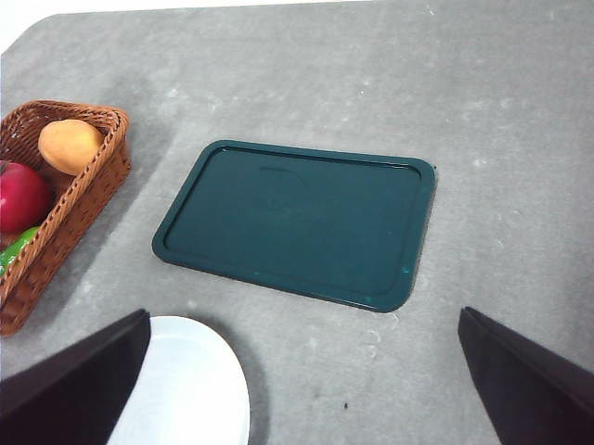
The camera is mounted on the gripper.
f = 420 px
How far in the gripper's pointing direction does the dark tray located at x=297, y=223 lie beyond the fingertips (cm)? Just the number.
28.3
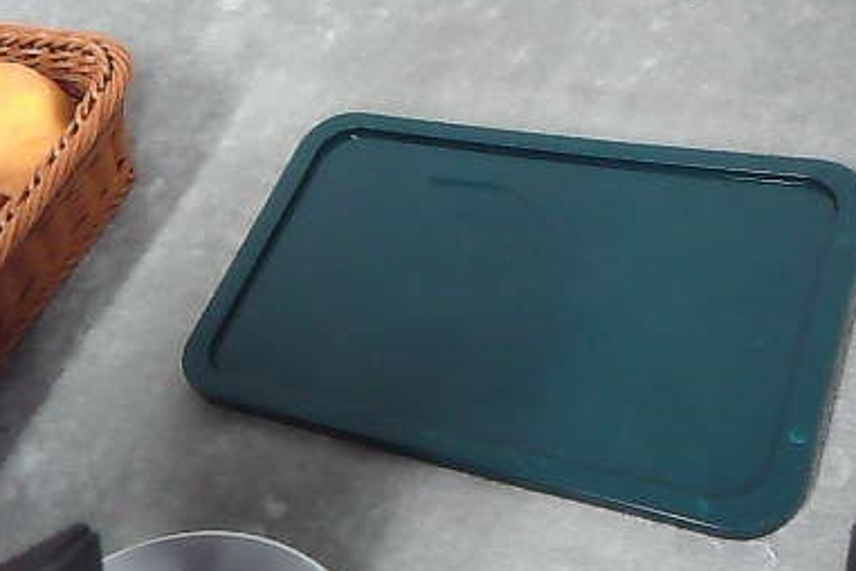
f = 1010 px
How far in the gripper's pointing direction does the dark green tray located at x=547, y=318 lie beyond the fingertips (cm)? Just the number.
28.0
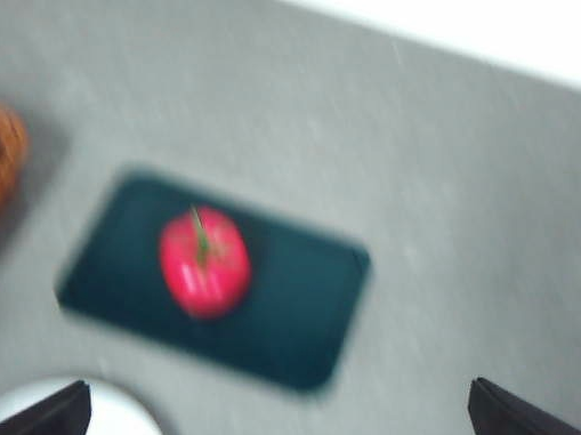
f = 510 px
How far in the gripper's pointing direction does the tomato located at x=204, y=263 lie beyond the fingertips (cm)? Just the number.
29.4
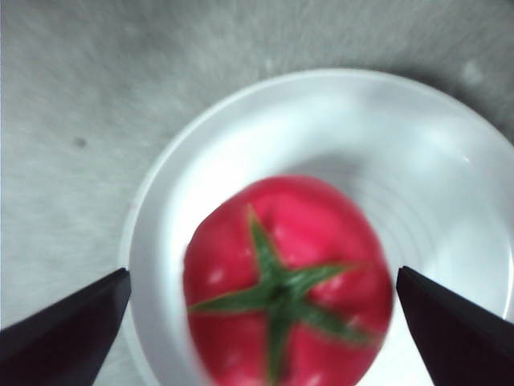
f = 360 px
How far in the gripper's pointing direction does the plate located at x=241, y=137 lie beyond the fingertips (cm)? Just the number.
5.8
